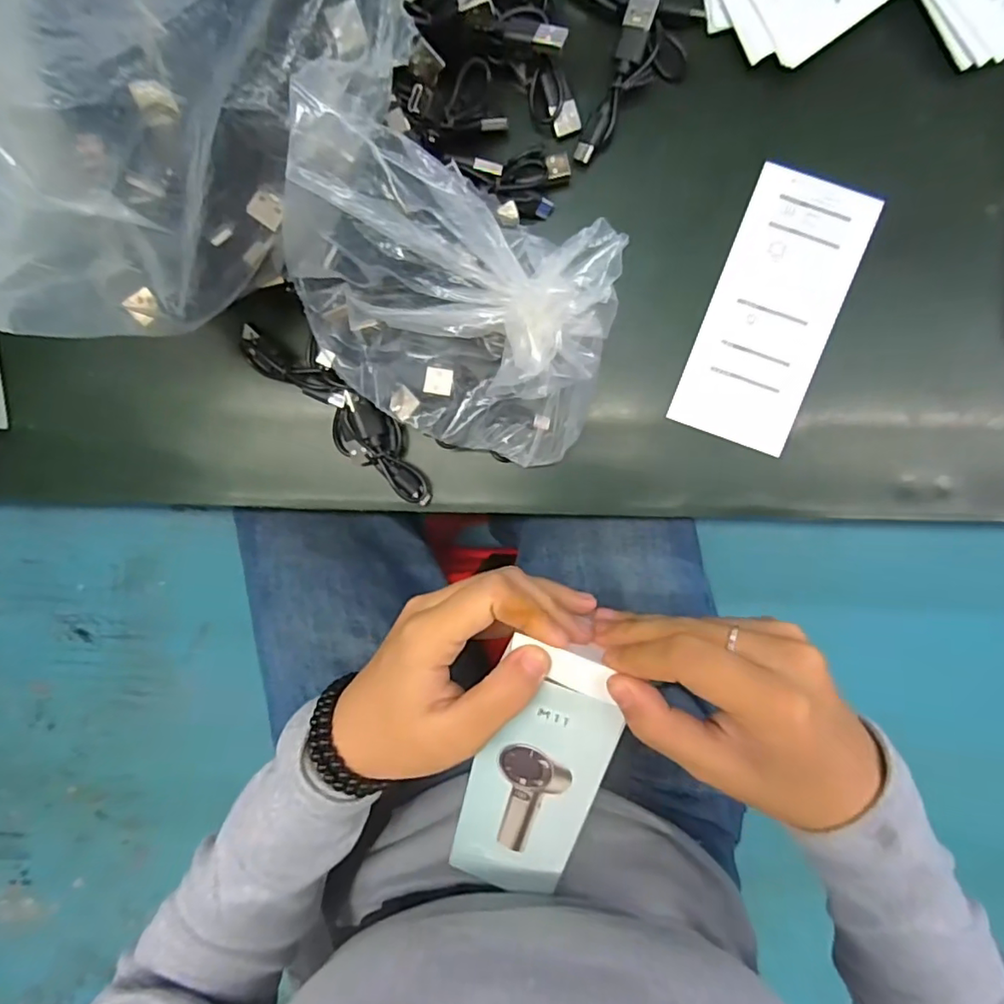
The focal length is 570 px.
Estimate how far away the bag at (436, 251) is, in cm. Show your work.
Opposite edges: (304, 68), (558, 461)
True size ≈ 18.2 cm
Size in the image = sqrt((558 - 304)^2 + (461 - 68)^2) = 468 px
Distance from the camera = focal length * true size / size in the image = 570 * 18.2 / 468 = 22.2 cm
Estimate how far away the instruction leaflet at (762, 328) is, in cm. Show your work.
Opposite edges: (824, 179), (722, 438)
True size ≈ 12.7 cm
Size in the image = sqrt((824 - 722)^2 + (438 - 179)^2) = 278 px
Distance from the camera = focal length * true size / size in the image = 570 * 12.7 / 278 = 26.0 cm
